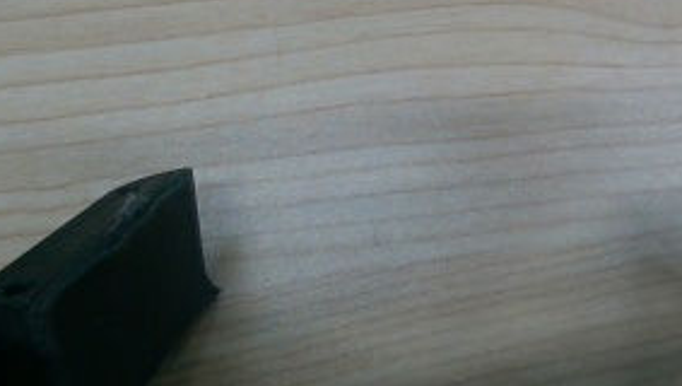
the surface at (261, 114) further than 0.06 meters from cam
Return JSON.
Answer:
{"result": true}
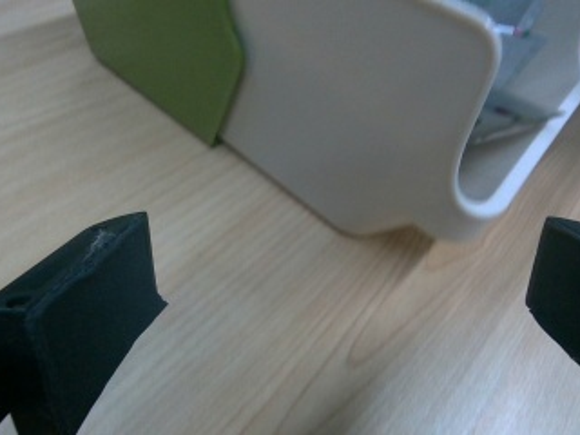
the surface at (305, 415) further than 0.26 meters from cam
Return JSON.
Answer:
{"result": false}
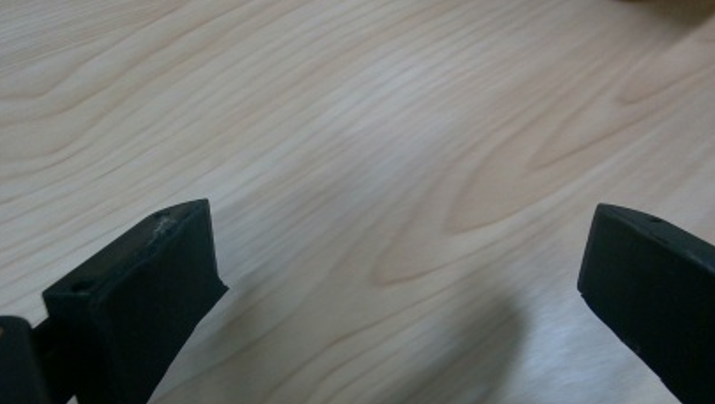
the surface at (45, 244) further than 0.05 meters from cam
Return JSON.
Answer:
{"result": true}
